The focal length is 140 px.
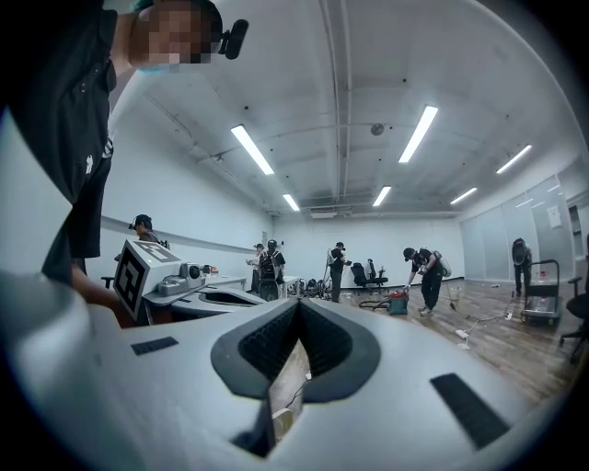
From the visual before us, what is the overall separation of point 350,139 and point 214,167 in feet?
10.08

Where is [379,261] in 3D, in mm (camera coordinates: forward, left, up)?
(4325, -2815, -1095)

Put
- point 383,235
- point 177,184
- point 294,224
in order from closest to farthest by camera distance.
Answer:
point 177,184, point 383,235, point 294,224

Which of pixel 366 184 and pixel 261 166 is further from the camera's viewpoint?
pixel 366 184

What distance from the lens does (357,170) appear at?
333.3cm

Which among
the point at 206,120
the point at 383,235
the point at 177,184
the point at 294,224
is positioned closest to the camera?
the point at 206,120

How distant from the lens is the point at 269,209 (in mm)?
4963

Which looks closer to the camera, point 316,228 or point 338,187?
point 338,187

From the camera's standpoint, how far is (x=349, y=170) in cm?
337.4

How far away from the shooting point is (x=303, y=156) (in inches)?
112.16

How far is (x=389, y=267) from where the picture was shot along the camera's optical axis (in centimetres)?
417.1

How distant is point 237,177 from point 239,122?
1.67 m

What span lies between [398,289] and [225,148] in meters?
6.23

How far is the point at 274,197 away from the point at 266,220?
108.4 cm

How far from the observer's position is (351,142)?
2.49m

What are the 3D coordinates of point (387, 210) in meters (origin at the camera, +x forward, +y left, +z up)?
(4.177, -3.028, 0.674)

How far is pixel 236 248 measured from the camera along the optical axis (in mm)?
3746

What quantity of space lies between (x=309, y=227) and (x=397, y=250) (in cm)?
330.1

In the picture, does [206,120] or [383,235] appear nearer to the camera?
[206,120]

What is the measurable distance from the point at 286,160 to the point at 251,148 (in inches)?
48.34

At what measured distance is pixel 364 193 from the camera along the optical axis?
441.1cm

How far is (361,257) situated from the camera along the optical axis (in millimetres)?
4548

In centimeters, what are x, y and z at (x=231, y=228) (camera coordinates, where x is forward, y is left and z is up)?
(351.5, 180.2, 4.2)
